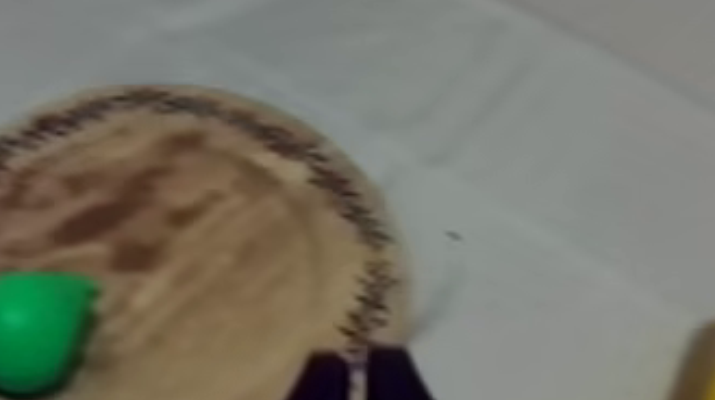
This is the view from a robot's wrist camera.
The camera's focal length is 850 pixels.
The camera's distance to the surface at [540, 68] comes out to 629mm.
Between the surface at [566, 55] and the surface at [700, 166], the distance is 138mm.
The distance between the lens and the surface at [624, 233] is 536mm.
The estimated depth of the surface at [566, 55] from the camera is 644mm.
